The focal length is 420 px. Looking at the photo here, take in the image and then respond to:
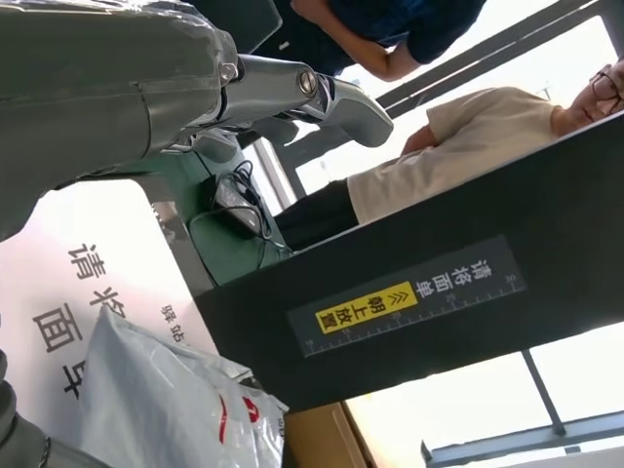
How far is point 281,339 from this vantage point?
402 millimetres

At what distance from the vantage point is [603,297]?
1.054 feet

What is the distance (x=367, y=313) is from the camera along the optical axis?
37.5 centimetres

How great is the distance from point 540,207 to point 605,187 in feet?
0.142

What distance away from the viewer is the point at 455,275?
1.149 feet

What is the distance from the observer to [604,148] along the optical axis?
1.021 feet

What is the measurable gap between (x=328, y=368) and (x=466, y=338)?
0.125 meters

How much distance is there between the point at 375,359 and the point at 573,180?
0.694ft

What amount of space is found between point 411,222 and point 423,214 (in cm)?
1.1

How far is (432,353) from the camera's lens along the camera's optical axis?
14.31 inches

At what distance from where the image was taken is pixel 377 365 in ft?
1.244

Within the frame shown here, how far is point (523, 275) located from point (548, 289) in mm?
20

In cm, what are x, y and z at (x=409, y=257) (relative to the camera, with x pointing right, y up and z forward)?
(8.1, -2.0, 35.9)

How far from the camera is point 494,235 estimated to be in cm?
33.8

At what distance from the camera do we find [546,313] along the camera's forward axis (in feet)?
1.095

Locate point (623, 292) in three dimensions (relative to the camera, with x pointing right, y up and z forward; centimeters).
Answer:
(22.7, -4.2, 31.7)

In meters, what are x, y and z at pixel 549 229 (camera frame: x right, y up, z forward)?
(0.179, 0.003, 0.326)
